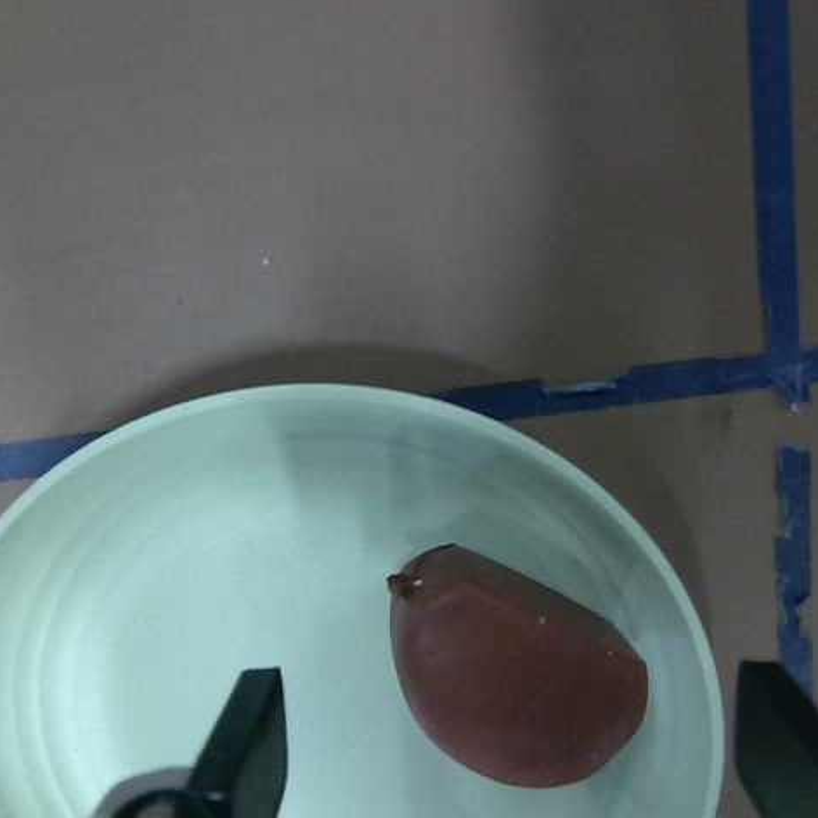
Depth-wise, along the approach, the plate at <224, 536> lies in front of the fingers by 50 mm.
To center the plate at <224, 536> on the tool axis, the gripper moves 69 mm to the left and 18 mm up.
